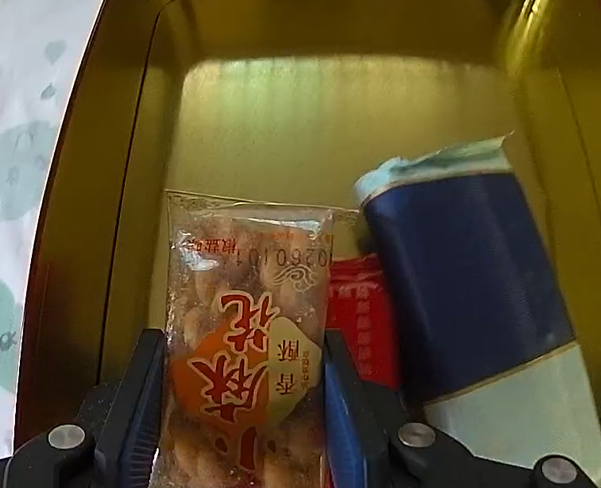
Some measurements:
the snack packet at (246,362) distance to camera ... 0.107m
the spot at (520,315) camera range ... 0.127m
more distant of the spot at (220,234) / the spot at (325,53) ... The spot at (325,53)
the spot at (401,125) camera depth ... 0.174m
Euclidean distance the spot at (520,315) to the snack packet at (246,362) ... 0.077m
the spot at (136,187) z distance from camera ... 0.164m
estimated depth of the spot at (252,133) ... 0.174m
